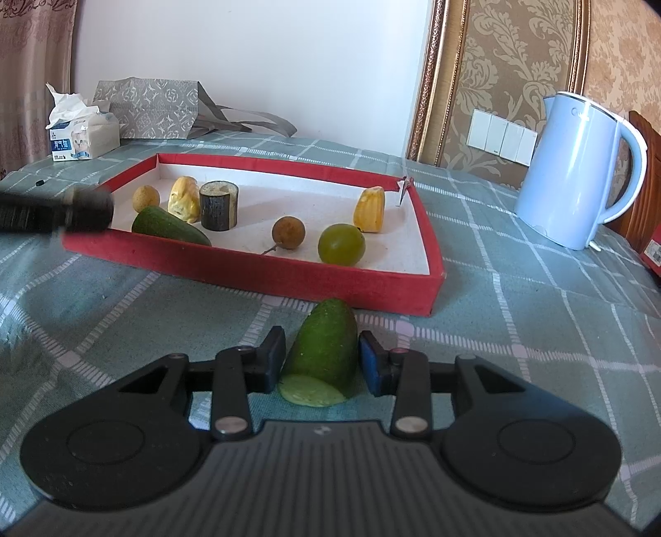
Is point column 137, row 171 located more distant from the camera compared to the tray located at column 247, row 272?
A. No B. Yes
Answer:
B. Yes
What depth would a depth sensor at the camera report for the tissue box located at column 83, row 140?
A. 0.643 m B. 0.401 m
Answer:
B. 0.401 m
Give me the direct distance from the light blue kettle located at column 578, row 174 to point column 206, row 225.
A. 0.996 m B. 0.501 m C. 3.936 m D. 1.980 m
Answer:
B. 0.501 m
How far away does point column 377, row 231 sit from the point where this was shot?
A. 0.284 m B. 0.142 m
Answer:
A. 0.284 m
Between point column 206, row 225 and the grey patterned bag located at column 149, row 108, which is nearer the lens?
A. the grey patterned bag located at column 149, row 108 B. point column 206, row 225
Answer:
B. point column 206, row 225
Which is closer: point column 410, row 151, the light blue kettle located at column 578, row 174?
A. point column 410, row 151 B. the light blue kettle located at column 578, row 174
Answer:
B. the light blue kettle located at column 578, row 174
